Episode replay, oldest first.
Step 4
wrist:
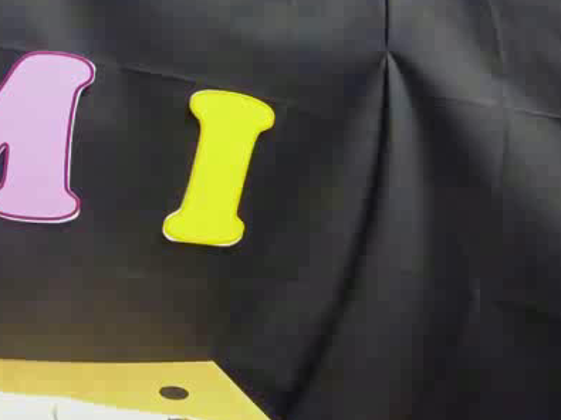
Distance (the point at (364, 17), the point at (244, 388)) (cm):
94
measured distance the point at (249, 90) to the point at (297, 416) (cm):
85
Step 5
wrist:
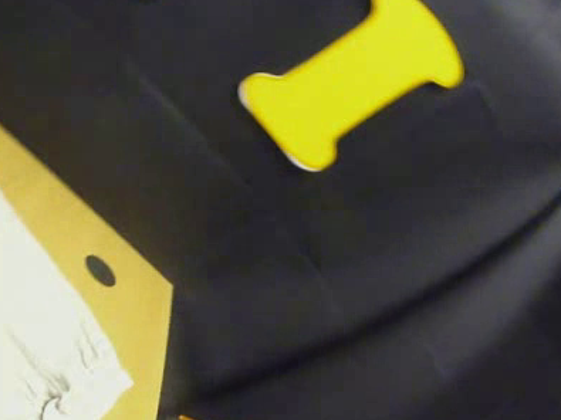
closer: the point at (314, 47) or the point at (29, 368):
point at (29, 368)
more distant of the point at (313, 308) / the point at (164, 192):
point at (313, 308)
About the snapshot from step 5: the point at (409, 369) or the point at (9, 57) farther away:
point at (409, 369)
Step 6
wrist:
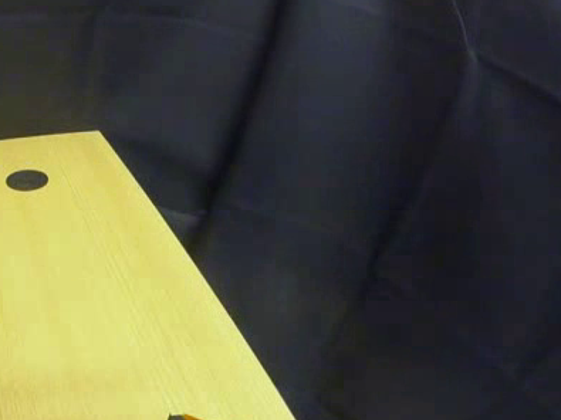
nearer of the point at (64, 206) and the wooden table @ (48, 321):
wooden table @ (48, 321)
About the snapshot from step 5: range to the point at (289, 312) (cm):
76
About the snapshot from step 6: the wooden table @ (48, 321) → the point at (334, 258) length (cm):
53
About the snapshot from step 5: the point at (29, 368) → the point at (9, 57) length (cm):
48
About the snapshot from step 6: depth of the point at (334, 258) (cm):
79
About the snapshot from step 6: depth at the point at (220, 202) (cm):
83
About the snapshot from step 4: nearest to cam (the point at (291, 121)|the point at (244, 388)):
point at (291, 121)
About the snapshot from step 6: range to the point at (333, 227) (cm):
77
